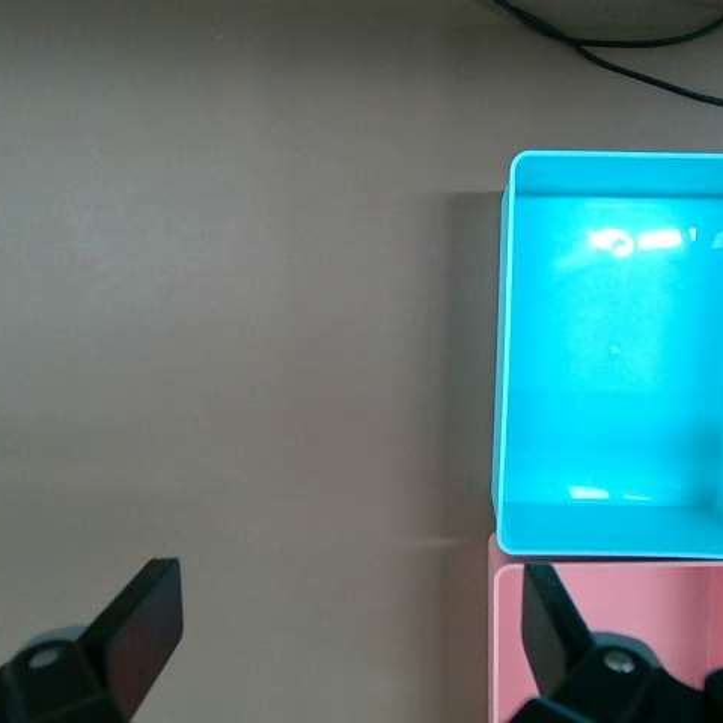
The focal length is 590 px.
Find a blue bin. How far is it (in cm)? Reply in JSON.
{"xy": [657, 294], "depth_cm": 55.5}
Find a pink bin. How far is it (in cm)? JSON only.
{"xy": [708, 616], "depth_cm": 57.6}
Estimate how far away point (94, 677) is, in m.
0.107
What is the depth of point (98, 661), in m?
0.112
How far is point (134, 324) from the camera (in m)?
0.565
